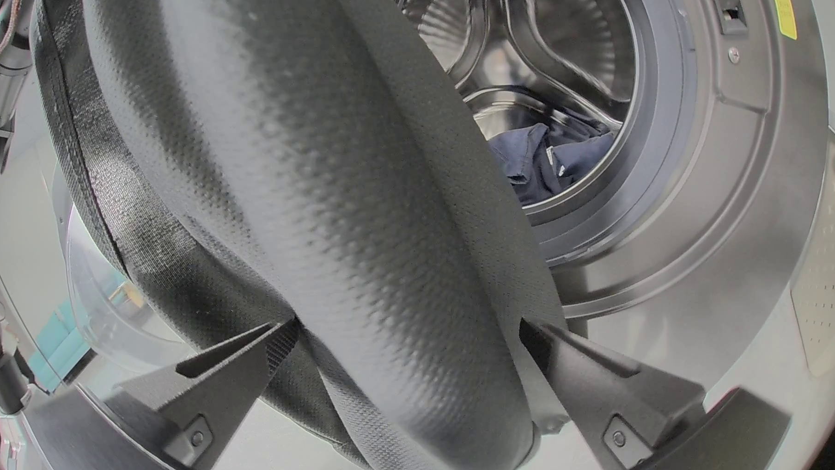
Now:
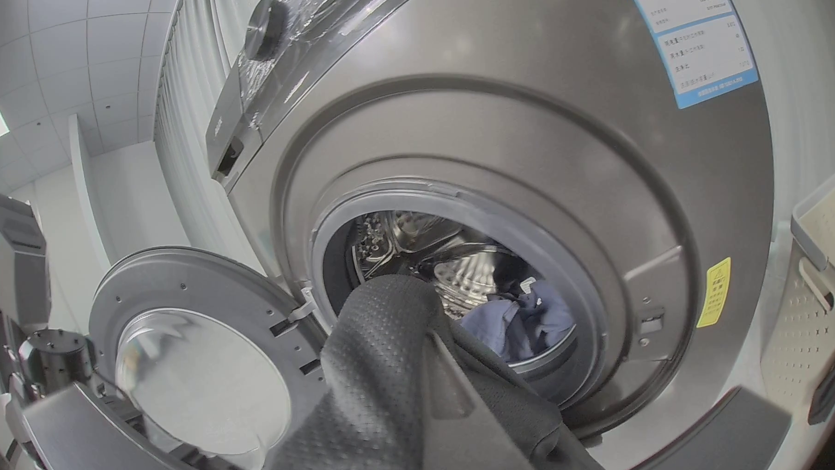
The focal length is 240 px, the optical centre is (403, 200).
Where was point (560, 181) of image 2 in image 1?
out of view
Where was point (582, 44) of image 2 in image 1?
out of view
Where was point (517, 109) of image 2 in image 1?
out of view
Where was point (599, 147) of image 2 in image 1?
out of view
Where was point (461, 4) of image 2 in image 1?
out of view
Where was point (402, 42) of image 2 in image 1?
out of view
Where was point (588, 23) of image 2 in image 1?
out of view
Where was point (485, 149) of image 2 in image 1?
out of view
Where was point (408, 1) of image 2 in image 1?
out of view
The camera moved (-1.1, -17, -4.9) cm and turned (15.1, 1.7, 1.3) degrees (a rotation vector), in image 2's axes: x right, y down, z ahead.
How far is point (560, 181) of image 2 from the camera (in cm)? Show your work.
Match in image 1: out of view, so can't triangulate
Estimated depth ≈ 12.0 cm
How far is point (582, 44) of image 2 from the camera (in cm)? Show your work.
Match in image 1: out of view, so can't triangulate
Estimated depth ≈ 8.5 cm
